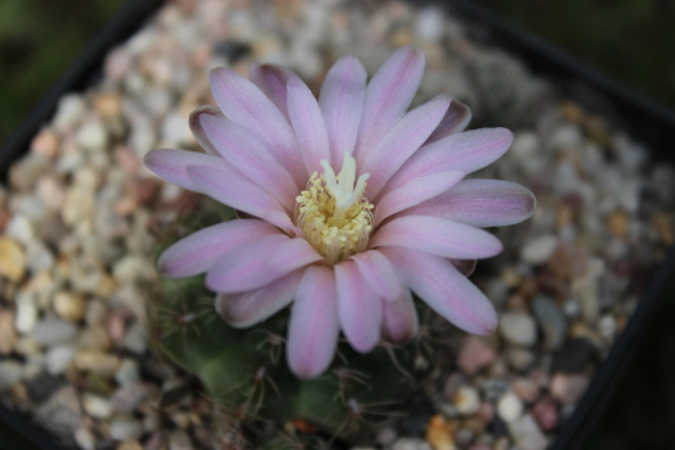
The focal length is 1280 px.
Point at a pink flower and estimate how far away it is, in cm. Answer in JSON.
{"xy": [340, 204], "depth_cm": 16.8}
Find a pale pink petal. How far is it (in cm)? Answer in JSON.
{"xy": [438, 238], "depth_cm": 16.1}
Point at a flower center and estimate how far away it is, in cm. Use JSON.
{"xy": [335, 212], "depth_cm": 17.1}
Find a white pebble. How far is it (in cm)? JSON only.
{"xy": [53, 331], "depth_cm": 21.8}
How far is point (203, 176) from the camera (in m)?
0.16
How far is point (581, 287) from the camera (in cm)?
22.8
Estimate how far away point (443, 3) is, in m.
0.26
